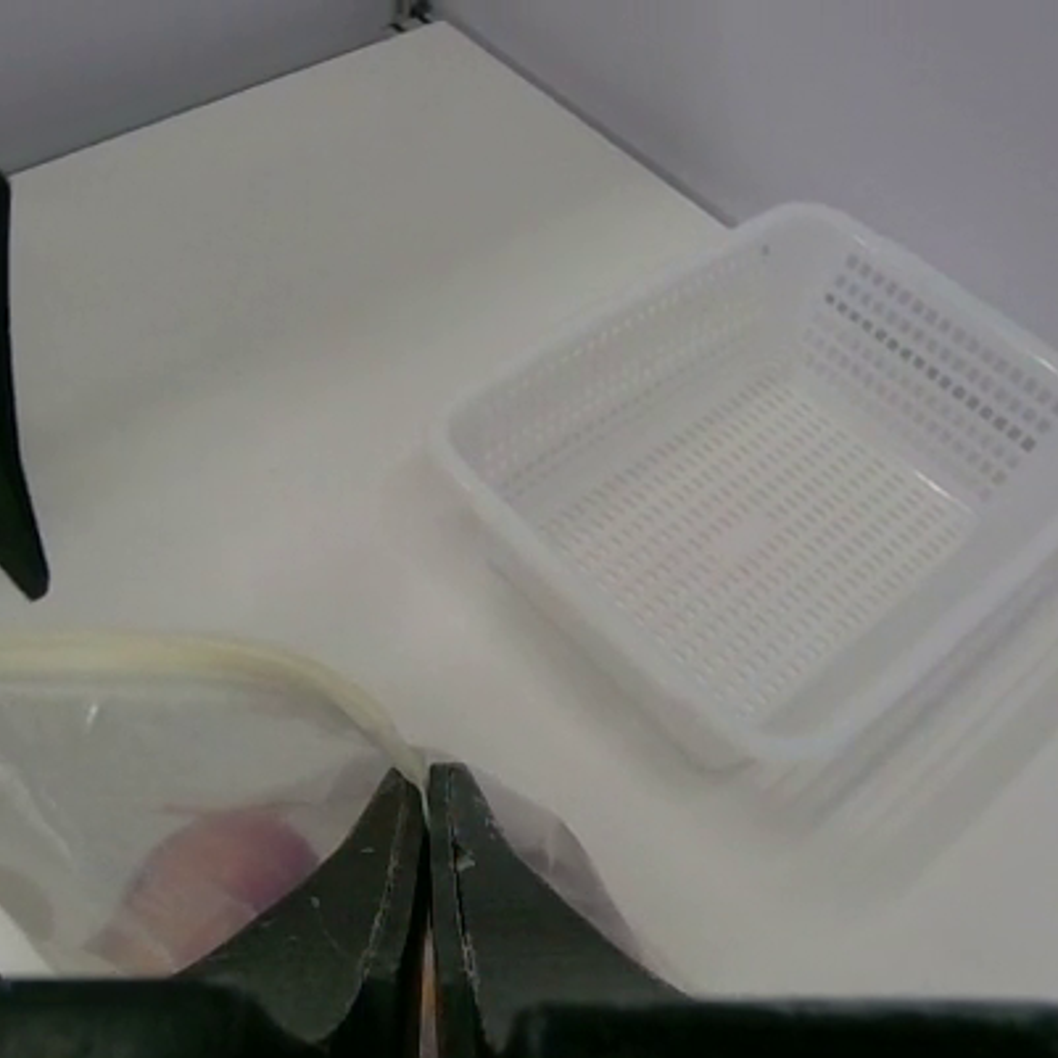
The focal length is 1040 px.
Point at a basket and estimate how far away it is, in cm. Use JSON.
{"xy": [790, 463], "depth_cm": 67.0}
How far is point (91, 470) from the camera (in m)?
0.625
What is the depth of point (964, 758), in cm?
57.3
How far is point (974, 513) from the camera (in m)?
0.652
